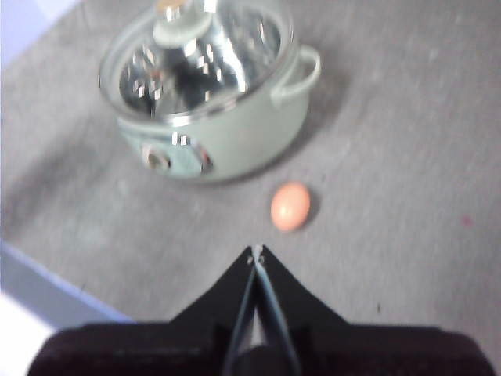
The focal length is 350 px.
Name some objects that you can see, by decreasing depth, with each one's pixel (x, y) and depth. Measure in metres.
1. light green electric pot: [201, 90], 0.547 m
2. brown egg: [290, 204], 0.392 m

